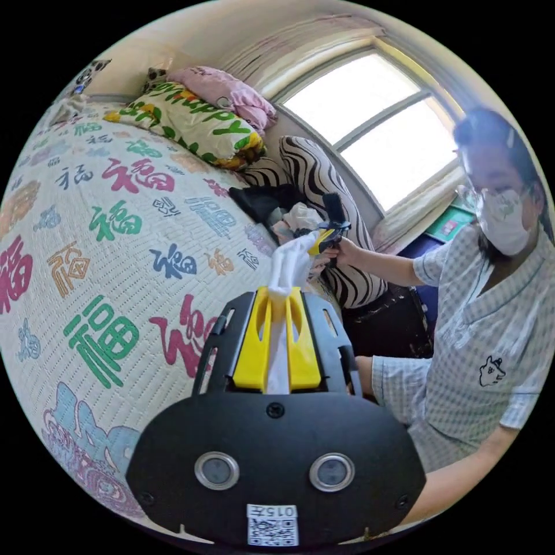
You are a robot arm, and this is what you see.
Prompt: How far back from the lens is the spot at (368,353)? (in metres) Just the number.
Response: 0.906

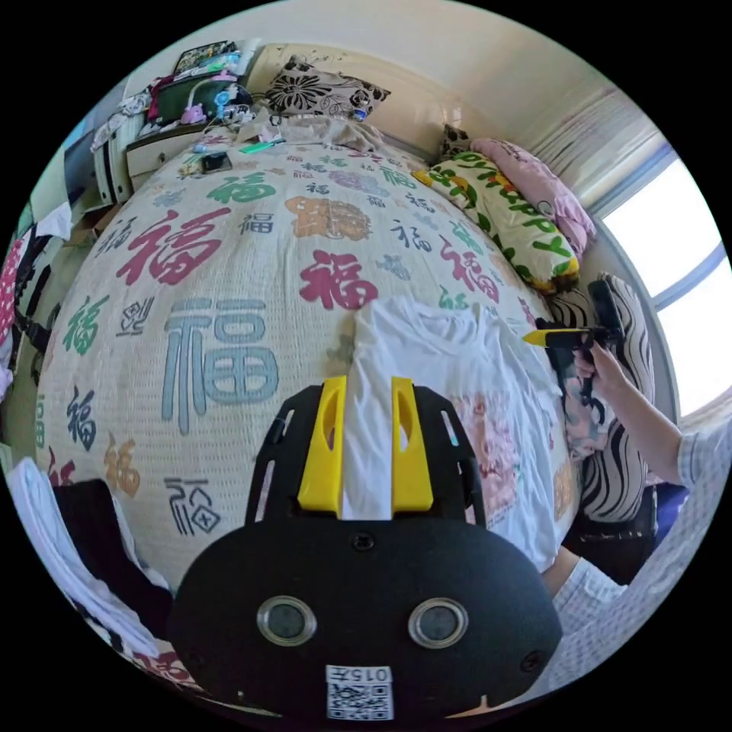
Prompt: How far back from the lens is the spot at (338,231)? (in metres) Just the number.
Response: 0.425

